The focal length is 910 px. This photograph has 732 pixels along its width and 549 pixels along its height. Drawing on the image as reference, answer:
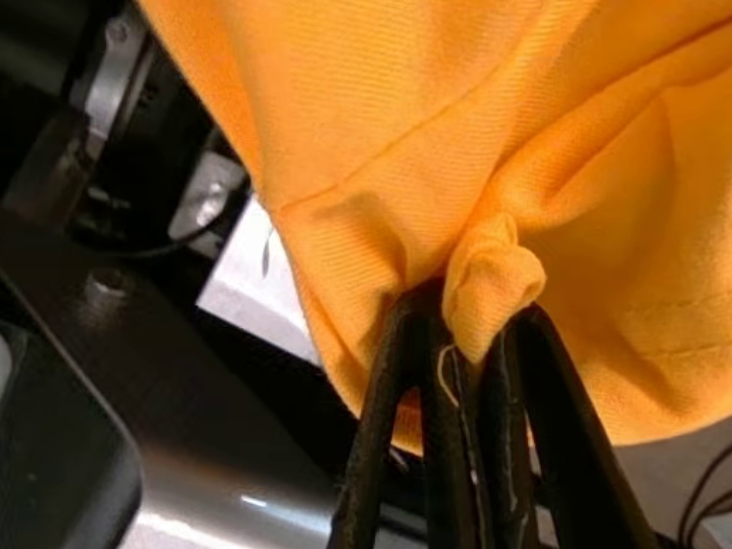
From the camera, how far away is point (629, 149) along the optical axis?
13.1 centimetres

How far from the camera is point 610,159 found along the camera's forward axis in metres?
0.131

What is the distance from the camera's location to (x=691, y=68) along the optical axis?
4.99 inches

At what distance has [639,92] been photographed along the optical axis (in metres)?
0.128
